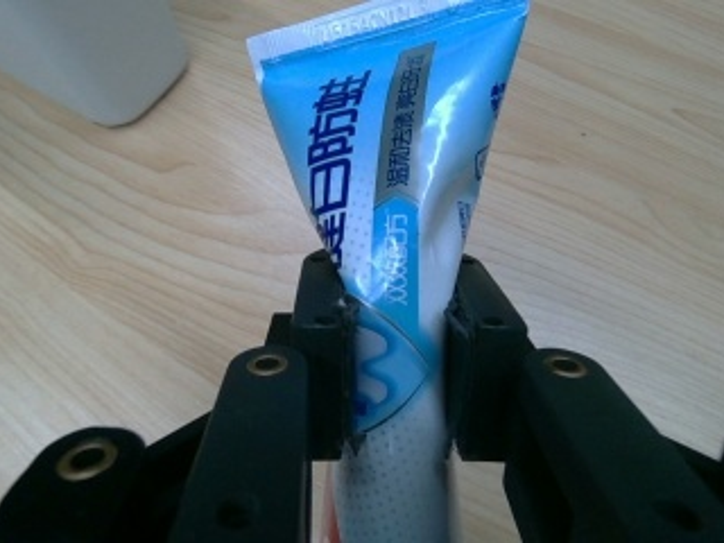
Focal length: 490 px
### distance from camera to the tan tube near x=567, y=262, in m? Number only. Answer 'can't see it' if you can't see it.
can't see it

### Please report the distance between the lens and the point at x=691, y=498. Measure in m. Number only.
0.050

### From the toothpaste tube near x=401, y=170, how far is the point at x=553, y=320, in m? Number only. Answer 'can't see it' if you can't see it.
0.163

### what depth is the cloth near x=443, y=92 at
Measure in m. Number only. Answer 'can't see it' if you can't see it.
can't see it

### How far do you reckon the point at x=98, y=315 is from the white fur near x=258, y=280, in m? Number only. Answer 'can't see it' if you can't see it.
can't see it

